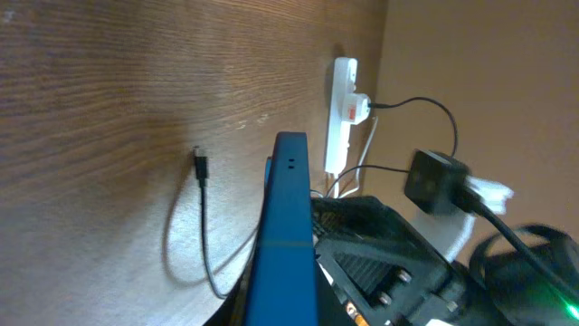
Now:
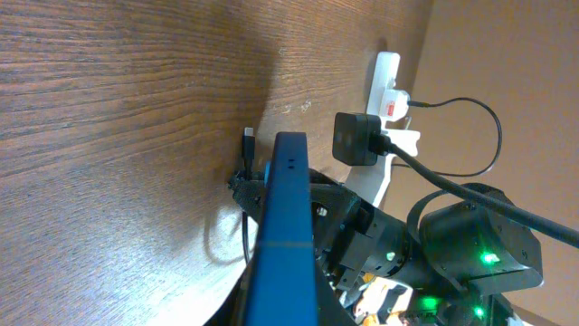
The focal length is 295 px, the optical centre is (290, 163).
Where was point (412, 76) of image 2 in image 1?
[373, 77]
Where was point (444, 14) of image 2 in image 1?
[399, 15]
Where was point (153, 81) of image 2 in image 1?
[84, 114]
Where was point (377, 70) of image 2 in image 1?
[336, 76]
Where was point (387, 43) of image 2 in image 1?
[343, 49]
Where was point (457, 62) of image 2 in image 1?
[416, 61]
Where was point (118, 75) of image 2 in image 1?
[41, 113]
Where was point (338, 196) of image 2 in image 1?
moved
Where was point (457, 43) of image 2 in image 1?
[414, 43]
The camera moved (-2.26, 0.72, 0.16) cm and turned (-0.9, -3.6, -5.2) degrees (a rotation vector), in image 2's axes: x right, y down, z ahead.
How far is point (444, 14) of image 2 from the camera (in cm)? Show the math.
In image 1: (399, 15)
Lens distortion: small
Corrected for the turn = (399, 15) rotated by (0.9, 3.6, 5.2) degrees = (435, 17)
Disparity in x = 435 - 444 = -9 px, too small to triangulate
Depth by eye ≈ 75.3 cm
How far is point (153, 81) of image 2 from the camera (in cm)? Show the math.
In image 1: (84, 114)
Lens distortion: small
Corrected for the turn = (84, 114) rotated by (0.9, 3.6, 5.2) degrees = (115, 94)
Disparity in x = 115 - 153 = -38 px
Pixels from centre = 115 - 290 = -175 px
Depth = (focal length * move right - pixels from centre * move ahead) / disparity = (295 * (-2.26) - (-175) * 0.16) / (-38) = (-666.7 - (-28)) / (-38) = -638.7 / (-38) = 16.8 cm
